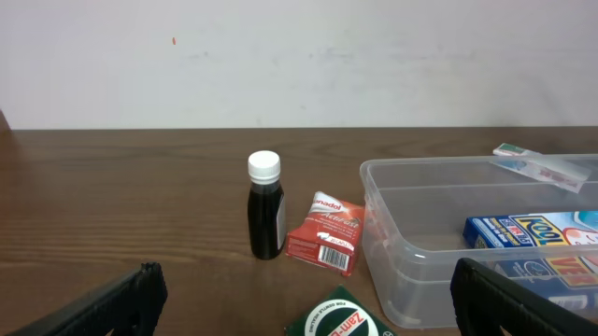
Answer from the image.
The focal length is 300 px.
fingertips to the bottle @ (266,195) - 19.1 centimeters
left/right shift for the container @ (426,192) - 13.2 centimeters to the right
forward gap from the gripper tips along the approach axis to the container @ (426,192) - 20.4 centimeters
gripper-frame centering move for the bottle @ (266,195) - 3.1 centimeters to the left, 7.5 centimeters down
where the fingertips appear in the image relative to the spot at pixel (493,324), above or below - above
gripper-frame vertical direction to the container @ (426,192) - down
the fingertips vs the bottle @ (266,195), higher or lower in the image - lower
